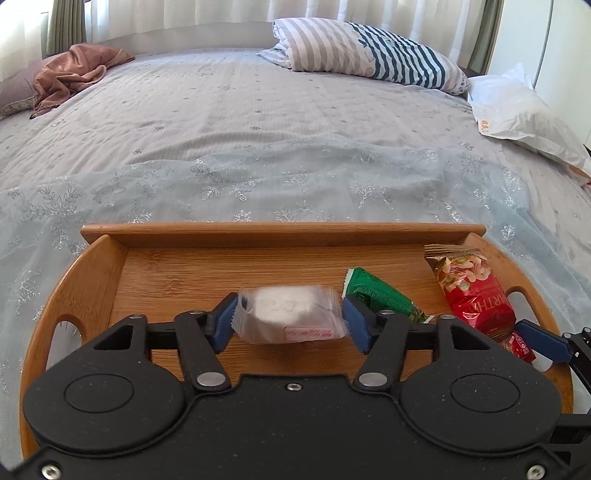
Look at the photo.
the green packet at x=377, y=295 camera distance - 15 cm
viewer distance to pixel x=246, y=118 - 42 cm
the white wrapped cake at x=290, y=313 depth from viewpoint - 14 cm
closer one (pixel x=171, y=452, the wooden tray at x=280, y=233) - pixel x=171, y=452
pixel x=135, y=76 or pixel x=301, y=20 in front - pixel x=135, y=76
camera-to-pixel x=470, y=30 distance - 106 cm
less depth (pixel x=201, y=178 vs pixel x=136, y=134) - pixel x=201, y=178
